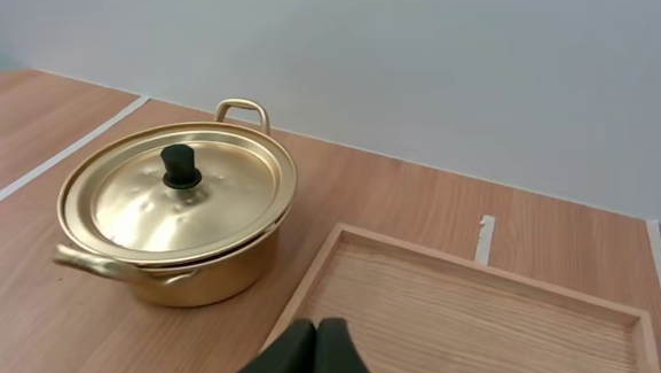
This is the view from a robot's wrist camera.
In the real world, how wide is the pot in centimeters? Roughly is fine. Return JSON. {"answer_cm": 17}
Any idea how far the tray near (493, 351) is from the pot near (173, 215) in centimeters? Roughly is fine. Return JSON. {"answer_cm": 25}
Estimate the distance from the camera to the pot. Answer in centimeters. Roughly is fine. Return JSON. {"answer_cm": 31}
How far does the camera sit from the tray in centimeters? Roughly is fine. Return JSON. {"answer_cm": 32}
